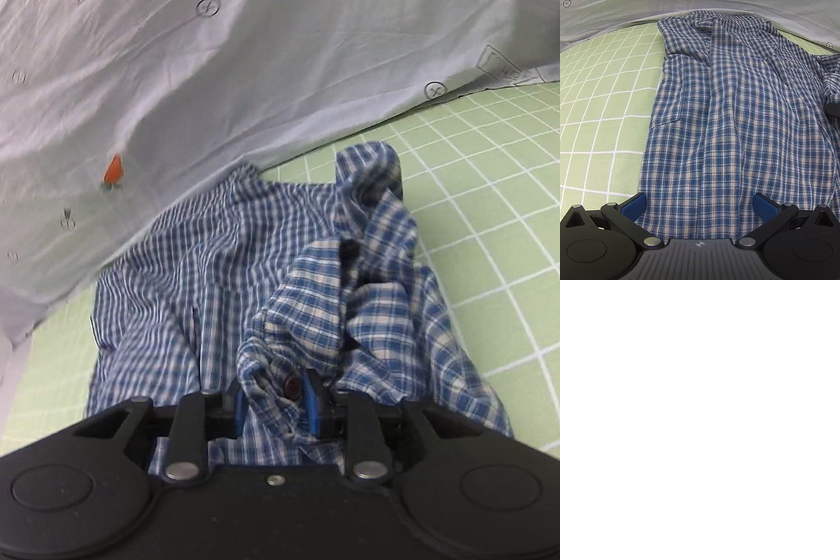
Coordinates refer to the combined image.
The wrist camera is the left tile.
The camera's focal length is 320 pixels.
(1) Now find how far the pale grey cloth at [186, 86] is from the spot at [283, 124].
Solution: 13 centimeters
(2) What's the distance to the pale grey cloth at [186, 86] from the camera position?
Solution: 34 centimeters
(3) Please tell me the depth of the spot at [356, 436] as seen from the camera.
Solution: 7 centimeters
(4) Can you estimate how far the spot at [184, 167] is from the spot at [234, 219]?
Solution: 16 centimeters
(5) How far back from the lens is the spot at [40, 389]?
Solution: 39 centimeters
